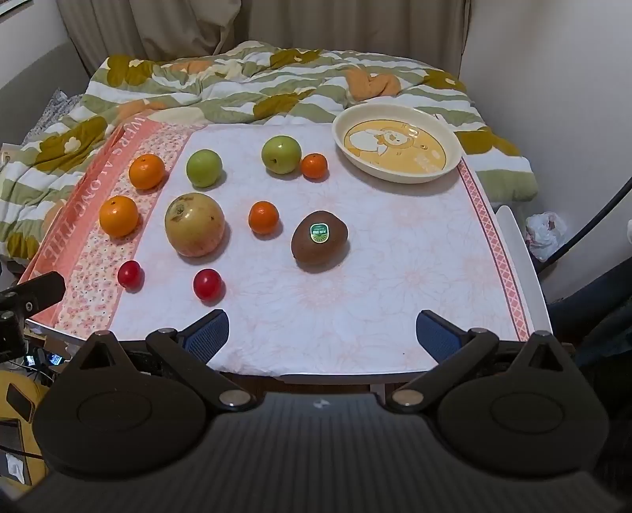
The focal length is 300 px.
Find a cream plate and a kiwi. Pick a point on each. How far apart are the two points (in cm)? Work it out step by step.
Cream plate: at (395, 143), depth ≈ 44.5 cm
Kiwi: at (321, 234), depth ≈ 29.8 cm
Offset across the image ≈ 19.4 cm
Depth offset = 44.5 - 29.8 = 14.7 cm
Distance = √(offset across the image² + depth offset²) = √(19.4² + 14.7²) = 24.3 cm
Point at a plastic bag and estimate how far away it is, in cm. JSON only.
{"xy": [545, 229], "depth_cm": 69.0}
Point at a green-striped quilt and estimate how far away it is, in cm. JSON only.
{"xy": [257, 82], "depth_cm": 98.3}
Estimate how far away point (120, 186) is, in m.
0.40
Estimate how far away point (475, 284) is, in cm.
30.6
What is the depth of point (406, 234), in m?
0.35
